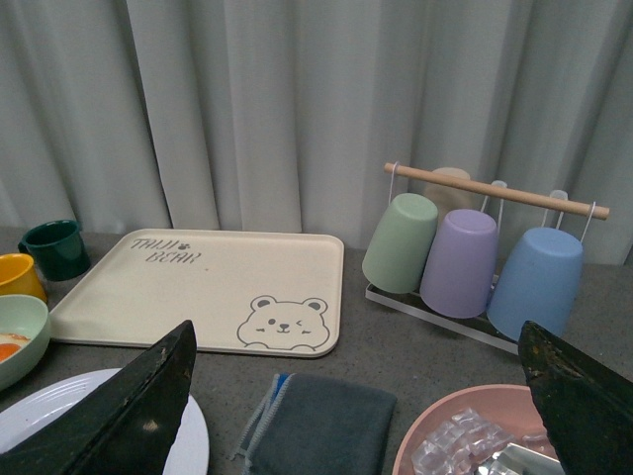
sideways move to the plate at (38, 410) (inches; count right as positive)	-11.3
side offset from the gripper to the grey cloth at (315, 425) (inches; count right as positive)	-0.4
jaw tip to the cup rack at (478, 329) distance (inches)	17.1
fingers-to-grey cloth vertical offset, tool frame (inches; use signs: + is up)	-10.4
the plate at (38, 410) distance along gripper axis (inches)	6.9
Image vertical correction to aim the gripper at the plate at (38, 410)	down
